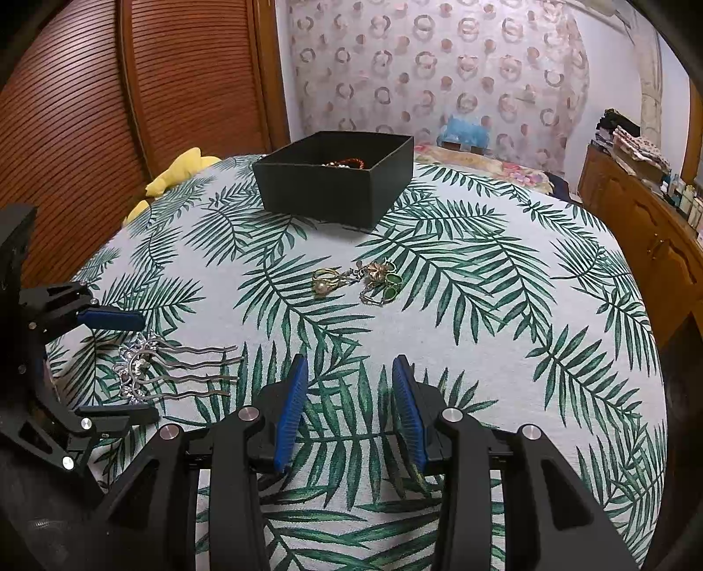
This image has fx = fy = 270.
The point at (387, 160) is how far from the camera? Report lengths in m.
Around 0.212 m

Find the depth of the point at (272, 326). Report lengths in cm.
Around 16.9 cm

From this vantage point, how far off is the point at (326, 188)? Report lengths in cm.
Around 21.7 cm

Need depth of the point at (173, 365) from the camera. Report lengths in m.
Around 0.150 m

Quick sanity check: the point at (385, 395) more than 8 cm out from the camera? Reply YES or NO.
YES

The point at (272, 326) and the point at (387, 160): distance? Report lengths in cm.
Around 16.5 cm

